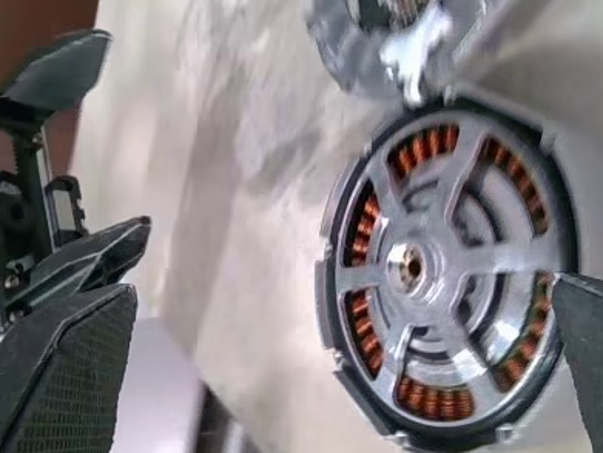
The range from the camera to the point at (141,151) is 471 millimeters.
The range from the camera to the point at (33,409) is 64 millimeters.
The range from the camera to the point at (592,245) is 126 millimeters.
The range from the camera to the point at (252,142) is 313 millimeters.
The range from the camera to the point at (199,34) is 389 millimeters.
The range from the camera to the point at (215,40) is 368 millimeters.
